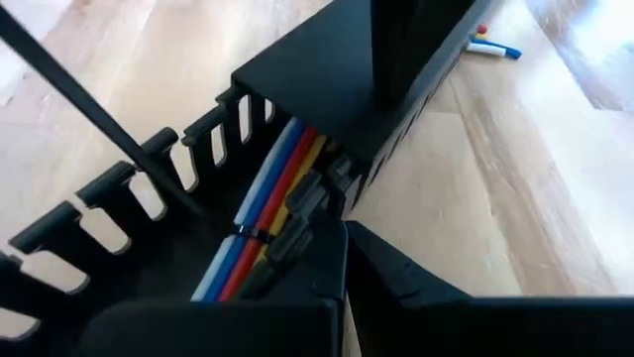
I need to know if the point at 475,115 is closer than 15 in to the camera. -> yes
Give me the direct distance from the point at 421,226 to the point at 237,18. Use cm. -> As the crow flies, the point at 421,226 to the point at 237,18 is 15.5 cm.
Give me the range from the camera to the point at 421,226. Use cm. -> The estimated depth of the point at 421,226 from the camera is 11.8 cm.
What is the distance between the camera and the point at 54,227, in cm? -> The camera sees the point at 54,227 at a depth of 8.4 cm.
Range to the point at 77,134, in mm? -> In this image, the depth of the point at 77,134 is roughly 129 mm.
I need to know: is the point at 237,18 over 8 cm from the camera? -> yes
